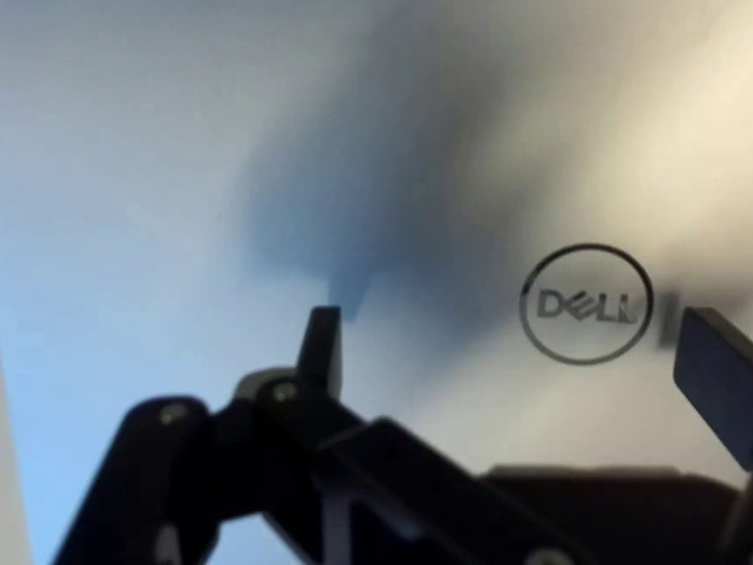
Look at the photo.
How wide does the ringed DELL logo measure (centimeters)?
Answer:
3.7 centimeters
The ringed DELL logo is how far from the camera (centimeters)?
Answer:
17.0 centimeters
